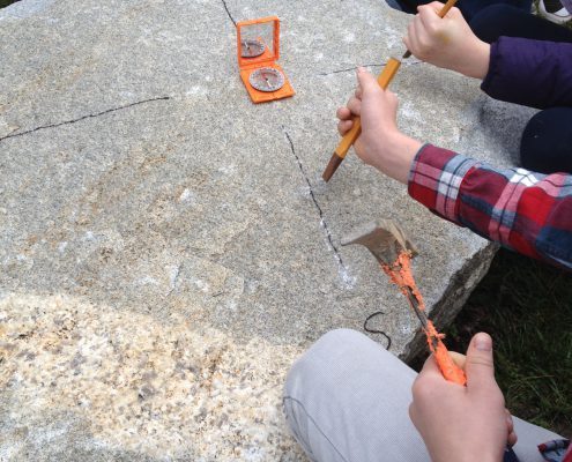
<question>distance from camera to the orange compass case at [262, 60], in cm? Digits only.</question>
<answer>123.2</answer>
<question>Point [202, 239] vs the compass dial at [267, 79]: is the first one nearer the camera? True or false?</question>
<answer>true</answer>
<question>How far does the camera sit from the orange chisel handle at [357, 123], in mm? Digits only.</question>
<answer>1031</answer>
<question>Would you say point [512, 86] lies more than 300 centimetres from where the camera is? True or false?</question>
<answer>false</answer>
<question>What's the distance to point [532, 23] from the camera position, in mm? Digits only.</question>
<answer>1250</answer>
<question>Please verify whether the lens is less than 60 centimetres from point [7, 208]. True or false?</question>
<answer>false</answer>
